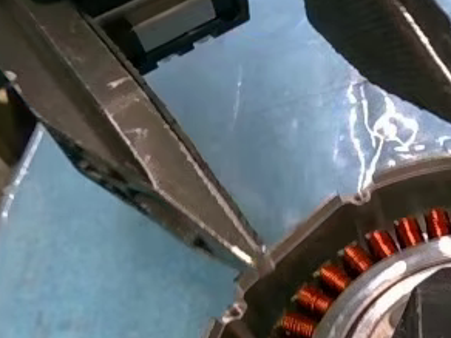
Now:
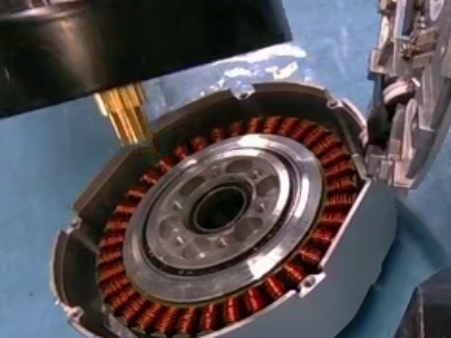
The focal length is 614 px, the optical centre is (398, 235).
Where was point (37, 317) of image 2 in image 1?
out of view
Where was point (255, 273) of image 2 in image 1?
out of view
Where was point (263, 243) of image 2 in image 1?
out of view
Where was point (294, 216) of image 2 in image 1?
out of view
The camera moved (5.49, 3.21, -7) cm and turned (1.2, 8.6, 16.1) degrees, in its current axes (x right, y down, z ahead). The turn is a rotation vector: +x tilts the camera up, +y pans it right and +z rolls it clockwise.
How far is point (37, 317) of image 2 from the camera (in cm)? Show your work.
Same point in image 1: out of view, so can't triangulate
Depth by eye: about 21.1 cm
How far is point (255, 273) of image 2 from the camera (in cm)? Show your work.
Same point in image 1: out of view, so can't triangulate
Depth by eye: about 15.4 cm
